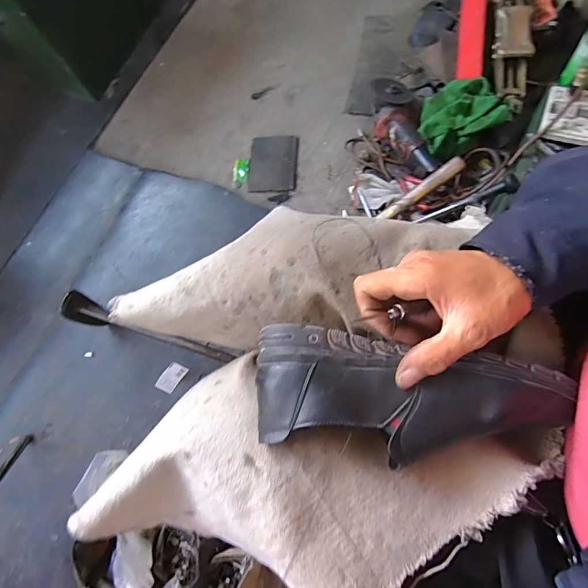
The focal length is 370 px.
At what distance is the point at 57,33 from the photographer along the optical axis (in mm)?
758

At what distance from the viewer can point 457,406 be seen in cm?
25.8

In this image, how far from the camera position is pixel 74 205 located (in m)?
0.855

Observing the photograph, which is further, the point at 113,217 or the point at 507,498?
the point at 113,217

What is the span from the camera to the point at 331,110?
908 millimetres

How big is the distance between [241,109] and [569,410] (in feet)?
2.940

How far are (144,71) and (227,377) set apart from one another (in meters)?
0.947

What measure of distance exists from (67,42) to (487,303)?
0.970m

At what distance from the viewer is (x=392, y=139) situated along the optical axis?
31.33 inches

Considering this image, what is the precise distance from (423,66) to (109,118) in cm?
76.9

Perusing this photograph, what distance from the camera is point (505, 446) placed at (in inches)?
11.27

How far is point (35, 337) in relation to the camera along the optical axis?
75.7 cm

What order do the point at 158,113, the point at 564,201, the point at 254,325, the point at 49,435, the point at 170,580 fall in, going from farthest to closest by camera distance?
1. the point at 158,113
2. the point at 49,435
3. the point at 170,580
4. the point at 254,325
5. the point at 564,201

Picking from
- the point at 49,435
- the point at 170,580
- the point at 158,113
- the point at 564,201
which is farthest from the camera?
the point at 158,113

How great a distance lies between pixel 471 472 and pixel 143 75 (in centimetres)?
109.8

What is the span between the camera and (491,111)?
0.703 m

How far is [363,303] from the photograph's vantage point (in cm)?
28.0

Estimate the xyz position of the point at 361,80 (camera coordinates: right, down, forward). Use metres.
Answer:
(0.166, -0.529, 0.917)

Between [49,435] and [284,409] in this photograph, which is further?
[49,435]

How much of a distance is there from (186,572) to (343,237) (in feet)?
1.918

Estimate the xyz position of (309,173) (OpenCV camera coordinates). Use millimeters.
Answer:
(37, -278, 855)

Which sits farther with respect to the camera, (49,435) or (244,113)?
(244,113)

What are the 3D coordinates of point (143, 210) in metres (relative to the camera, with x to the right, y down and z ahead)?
(-0.345, -0.192, 0.847)
